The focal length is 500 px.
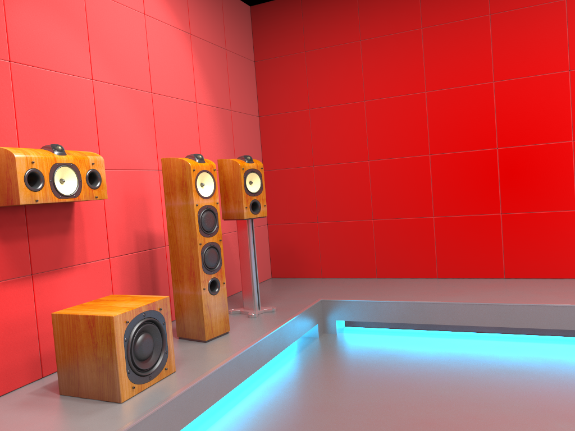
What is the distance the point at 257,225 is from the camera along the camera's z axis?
4.45m

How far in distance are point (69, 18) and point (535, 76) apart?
3129 millimetres

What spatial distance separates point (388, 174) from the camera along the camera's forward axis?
4133mm

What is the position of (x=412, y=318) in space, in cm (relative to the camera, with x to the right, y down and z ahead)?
(84, 69, 334)

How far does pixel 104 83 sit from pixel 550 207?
3.16m

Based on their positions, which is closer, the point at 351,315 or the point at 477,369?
the point at 477,369

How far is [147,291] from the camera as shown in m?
3.09

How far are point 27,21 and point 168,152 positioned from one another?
3.82 feet

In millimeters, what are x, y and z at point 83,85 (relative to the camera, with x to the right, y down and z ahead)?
(-1105, -709, 2704)

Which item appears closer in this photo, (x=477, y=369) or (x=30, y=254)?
(x=30, y=254)

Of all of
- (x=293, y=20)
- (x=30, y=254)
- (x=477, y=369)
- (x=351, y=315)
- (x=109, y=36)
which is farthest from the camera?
(x=293, y=20)

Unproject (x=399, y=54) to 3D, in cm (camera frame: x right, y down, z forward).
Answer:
(90, -130, 402)

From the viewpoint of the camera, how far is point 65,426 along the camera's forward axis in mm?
1837

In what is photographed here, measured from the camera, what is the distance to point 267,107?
4539 mm

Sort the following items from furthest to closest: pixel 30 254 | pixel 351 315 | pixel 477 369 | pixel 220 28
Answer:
pixel 220 28, pixel 351 315, pixel 477 369, pixel 30 254

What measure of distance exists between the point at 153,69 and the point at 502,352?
2.80 metres

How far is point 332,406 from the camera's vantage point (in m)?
2.41

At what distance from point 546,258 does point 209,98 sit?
9.21 ft

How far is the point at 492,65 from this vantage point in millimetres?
3748

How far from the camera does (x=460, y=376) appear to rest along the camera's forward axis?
104 inches

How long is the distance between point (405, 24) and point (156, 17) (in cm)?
195

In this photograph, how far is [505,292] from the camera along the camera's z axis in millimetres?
3381

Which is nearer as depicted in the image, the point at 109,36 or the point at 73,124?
the point at 73,124
